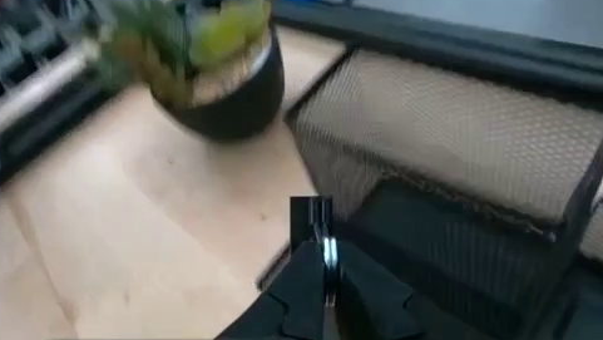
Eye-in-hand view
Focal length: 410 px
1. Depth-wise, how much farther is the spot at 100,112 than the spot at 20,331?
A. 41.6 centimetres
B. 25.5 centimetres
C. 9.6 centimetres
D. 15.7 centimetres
D. 15.7 centimetres
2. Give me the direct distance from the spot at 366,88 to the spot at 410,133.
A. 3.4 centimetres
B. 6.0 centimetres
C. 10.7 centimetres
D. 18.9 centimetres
B. 6.0 centimetres
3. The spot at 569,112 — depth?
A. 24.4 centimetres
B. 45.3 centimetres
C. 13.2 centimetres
A. 24.4 centimetres
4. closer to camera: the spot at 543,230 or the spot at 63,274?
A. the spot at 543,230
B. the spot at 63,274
A. the spot at 543,230
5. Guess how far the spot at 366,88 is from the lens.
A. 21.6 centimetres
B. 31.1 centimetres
B. 31.1 centimetres
